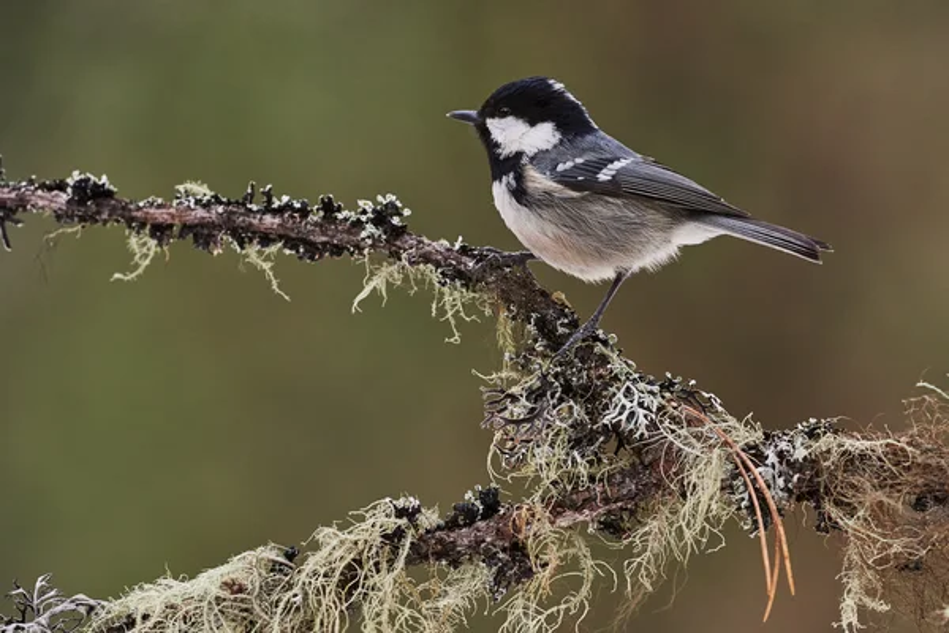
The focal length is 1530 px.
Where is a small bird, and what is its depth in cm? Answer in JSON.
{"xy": [600, 192], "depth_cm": 45.2}
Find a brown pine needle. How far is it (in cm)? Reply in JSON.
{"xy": [772, 511], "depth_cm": 33.7}
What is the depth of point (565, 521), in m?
0.349
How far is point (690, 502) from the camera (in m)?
0.346
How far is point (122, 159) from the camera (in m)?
0.557
